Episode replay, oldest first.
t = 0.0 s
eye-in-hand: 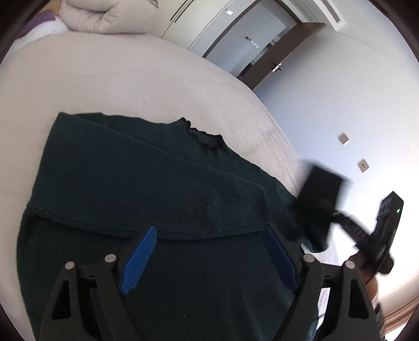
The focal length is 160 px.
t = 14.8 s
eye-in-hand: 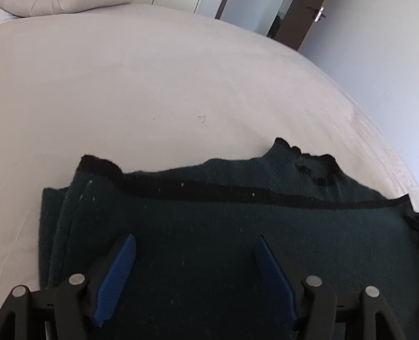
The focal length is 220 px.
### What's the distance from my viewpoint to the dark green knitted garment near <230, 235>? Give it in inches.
About 5 inches.

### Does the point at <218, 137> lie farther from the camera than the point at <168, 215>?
Yes.

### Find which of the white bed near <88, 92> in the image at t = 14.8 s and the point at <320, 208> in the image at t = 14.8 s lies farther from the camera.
The white bed near <88, 92> in the image at t = 14.8 s.

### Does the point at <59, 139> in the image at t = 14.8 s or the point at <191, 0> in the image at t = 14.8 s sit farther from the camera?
The point at <191, 0> in the image at t = 14.8 s.

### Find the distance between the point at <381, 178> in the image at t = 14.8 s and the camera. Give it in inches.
About 14 inches.

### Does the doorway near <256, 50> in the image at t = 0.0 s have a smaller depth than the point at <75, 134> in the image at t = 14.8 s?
No.

